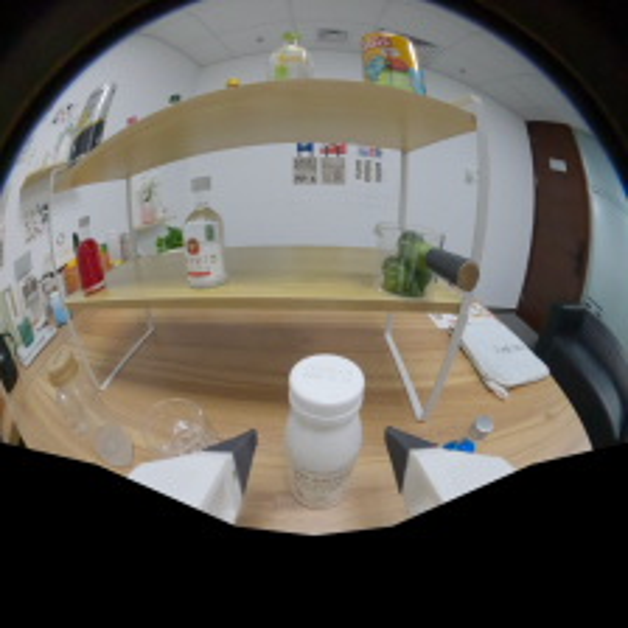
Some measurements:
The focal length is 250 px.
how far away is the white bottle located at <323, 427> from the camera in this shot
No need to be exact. 11 centimetres.
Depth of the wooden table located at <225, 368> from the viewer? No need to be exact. About 35 centimetres from the camera.
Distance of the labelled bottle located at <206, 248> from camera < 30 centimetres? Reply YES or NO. YES
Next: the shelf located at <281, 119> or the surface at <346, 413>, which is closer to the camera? The surface at <346, 413>, it seems.
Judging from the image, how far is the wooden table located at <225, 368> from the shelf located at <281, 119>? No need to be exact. Straight line: 34 centimetres.
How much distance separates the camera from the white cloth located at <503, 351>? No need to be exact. 35 centimetres, roughly.
